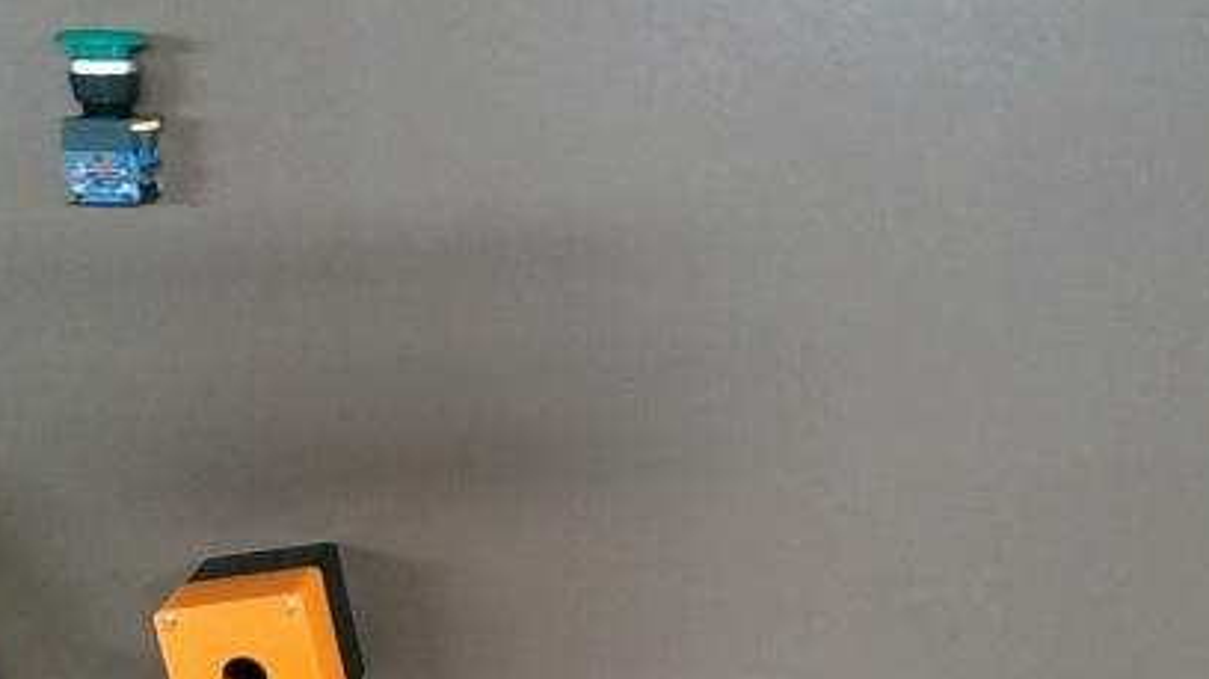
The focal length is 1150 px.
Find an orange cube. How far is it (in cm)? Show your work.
Pixel: (262, 653)
Edges: (168, 667), (355, 636)
Size in the image = √((355 − 168)² + (667 − 636)²) = 190 px
Physical size ≈ 8.8 cm
Depth = focal length × physical size ÷ size in the image = 1150 × 8.8 ÷ 190 = 53.3 cm
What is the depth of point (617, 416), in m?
0.571
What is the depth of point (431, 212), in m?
0.549
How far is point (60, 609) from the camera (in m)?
0.598
